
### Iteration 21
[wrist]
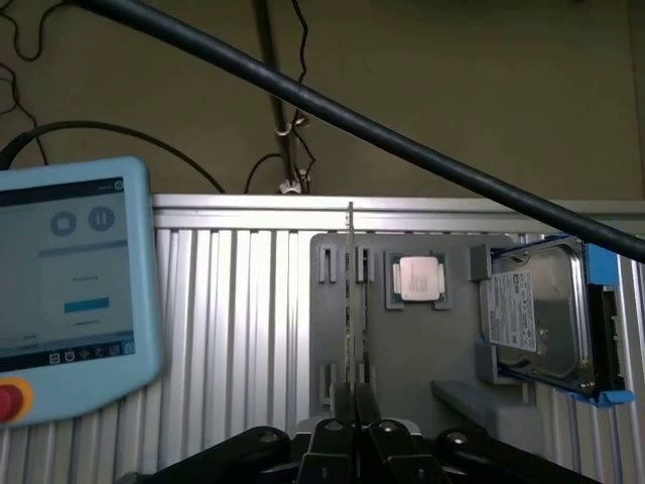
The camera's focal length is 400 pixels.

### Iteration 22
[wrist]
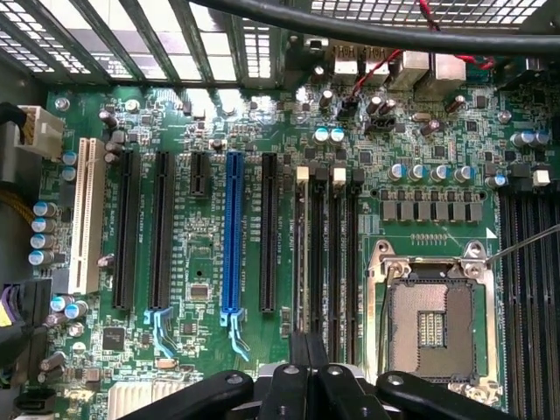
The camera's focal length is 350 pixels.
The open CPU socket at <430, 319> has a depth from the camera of 20.0 centimetres.
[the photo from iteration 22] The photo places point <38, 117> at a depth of 18.1 centimetres.
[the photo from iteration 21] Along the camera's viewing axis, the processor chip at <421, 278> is 38.0 centimetres out.
